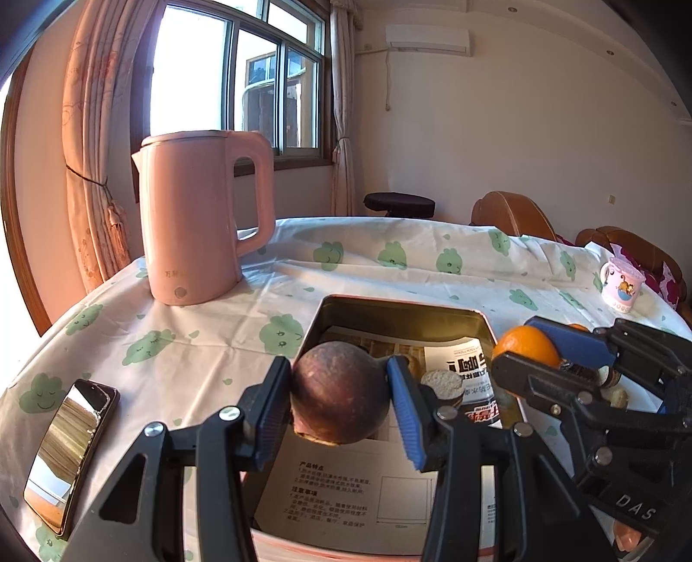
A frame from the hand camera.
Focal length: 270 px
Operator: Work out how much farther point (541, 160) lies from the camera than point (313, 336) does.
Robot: 148.3 centimeters
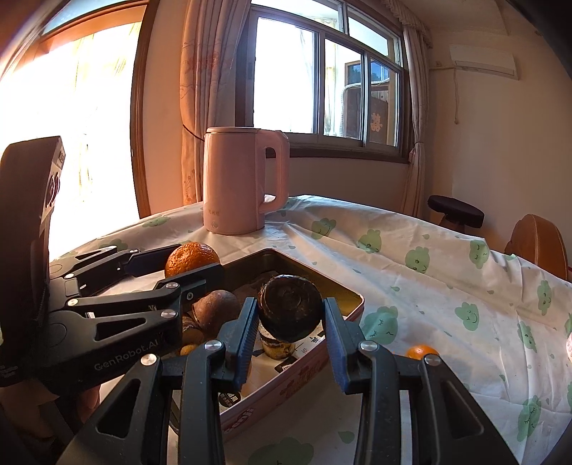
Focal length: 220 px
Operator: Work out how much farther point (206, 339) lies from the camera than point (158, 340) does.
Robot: 10.9 centimeters
